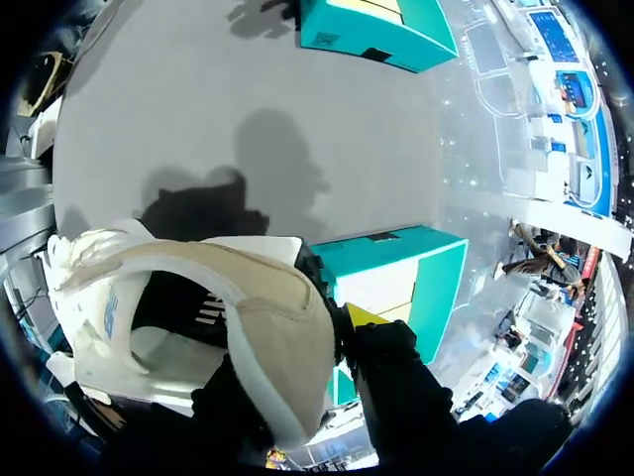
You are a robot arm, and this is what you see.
In terms of distance from the camera, does the spot at pixel x=309, y=139 exceed the spot at pixel x=408, y=280? no
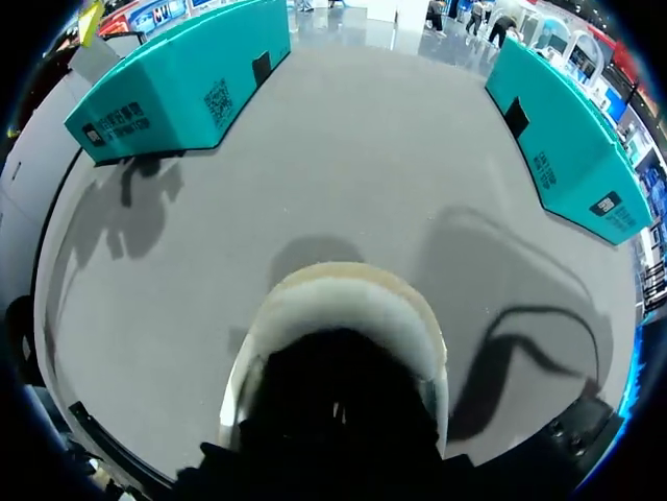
In terms of distance from the camera, does the spot at pixel x=427, y=292 exceed the spot at pixel x=415, y=201? no
